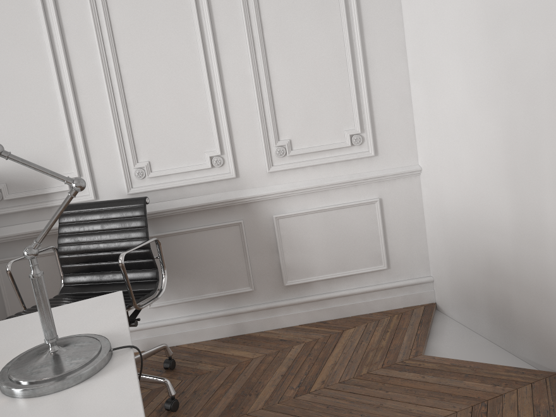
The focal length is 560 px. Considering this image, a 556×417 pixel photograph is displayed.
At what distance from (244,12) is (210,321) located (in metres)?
1.68

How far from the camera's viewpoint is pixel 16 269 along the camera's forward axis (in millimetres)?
3046

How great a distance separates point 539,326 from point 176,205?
72.2 inches

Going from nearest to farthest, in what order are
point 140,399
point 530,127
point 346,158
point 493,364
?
point 140,399 → point 530,127 → point 493,364 → point 346,158

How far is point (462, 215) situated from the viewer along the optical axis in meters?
2.77

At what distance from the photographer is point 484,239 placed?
2.65m

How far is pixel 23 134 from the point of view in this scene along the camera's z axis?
290cm

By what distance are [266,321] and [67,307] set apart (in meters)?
1.49

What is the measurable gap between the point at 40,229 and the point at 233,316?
1.14m

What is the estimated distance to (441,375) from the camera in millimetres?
2498

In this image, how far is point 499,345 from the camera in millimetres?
2732

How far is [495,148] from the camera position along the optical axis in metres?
2.43

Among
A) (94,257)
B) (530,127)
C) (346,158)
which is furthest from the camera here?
(346,158)

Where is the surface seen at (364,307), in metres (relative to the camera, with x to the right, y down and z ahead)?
(0.49, 0.56, 3.19)

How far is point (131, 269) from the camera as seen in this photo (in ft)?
8.80

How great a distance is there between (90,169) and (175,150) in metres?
0.46

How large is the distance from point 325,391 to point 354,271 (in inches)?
31.7

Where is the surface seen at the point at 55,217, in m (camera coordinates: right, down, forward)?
(-0.54, 0.02, 1.37)

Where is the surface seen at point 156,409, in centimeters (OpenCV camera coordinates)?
(-55, 90, 259)

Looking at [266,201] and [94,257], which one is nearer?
[94,257]

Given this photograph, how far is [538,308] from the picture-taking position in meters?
2.41

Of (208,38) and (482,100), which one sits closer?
(482,100)
